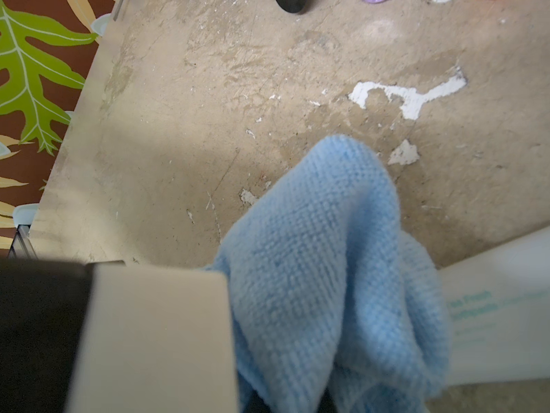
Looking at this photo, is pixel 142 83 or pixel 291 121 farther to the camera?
pixel 142 83

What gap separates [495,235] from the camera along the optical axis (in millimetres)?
100

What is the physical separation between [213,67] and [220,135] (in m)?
0.078

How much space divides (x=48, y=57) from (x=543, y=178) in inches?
26.90

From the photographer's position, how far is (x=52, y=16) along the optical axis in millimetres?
435

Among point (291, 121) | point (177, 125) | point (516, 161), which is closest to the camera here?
point (516, 161)

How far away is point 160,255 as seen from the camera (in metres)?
0.230

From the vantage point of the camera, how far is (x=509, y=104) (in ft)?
0.347

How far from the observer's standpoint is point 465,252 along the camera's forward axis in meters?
0.105

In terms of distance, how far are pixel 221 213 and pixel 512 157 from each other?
7.21 inches

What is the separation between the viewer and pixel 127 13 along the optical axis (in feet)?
1.328

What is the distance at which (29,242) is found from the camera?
448 mm

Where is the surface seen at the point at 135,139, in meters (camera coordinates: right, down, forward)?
(-0.175, -0.079, 0.301)

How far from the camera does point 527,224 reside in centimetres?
9.5

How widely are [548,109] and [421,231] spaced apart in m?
0.074

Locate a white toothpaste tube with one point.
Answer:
(529, 304)

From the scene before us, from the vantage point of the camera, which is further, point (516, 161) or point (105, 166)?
point (105, 166)

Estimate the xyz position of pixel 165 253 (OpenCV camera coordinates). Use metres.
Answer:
(-0.104, 0.041, 0.227)
